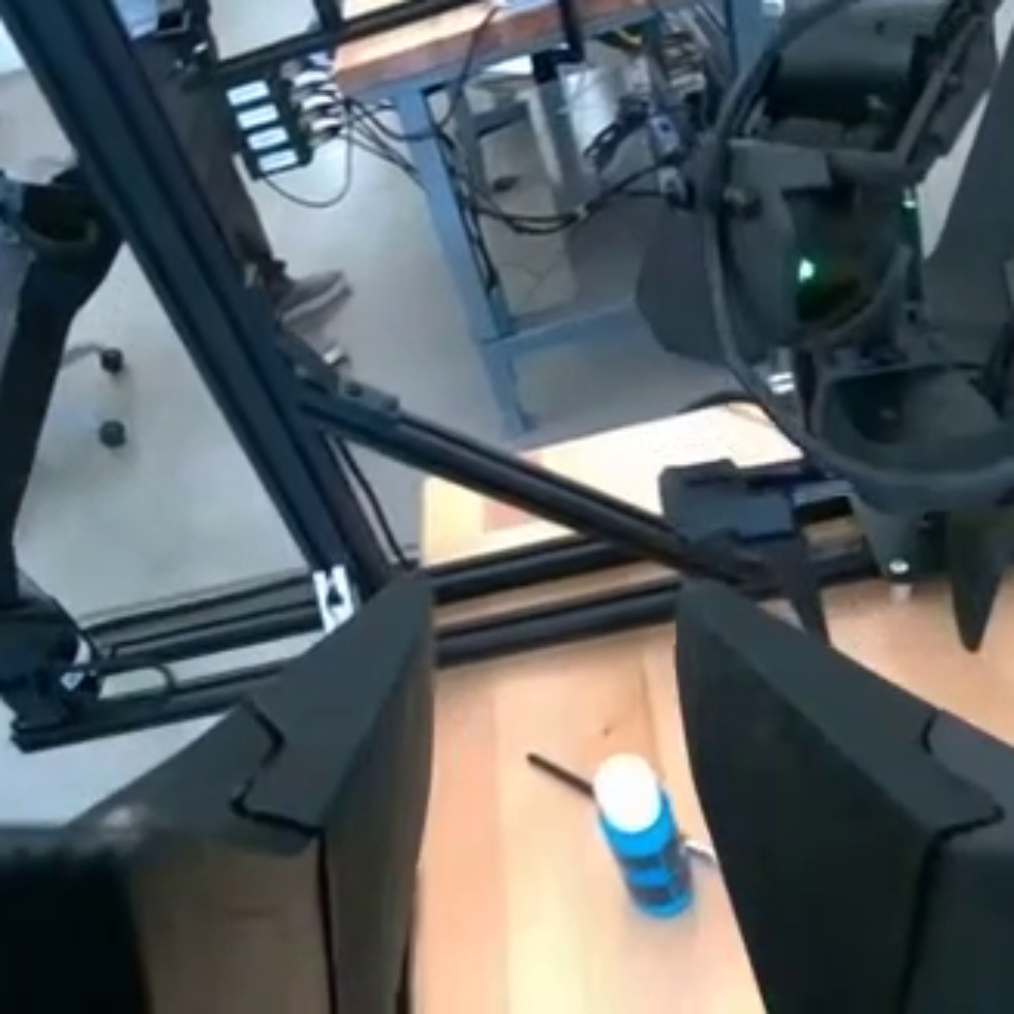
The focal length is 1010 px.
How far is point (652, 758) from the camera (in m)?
0.56
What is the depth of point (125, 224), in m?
0.45
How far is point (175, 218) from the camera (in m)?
0.45
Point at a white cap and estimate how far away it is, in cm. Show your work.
Location: (624, 779)
Opposite edges: (616, 758), (641, 832)
Apparent span = sqrt((641 - 616)^2 + (832 - 758)^2) = 78 px
True span ≈ 3.4 cm
Distance = focal length * true span / apparent span = 1010 * 3.4 / 78 = 44.0 cm
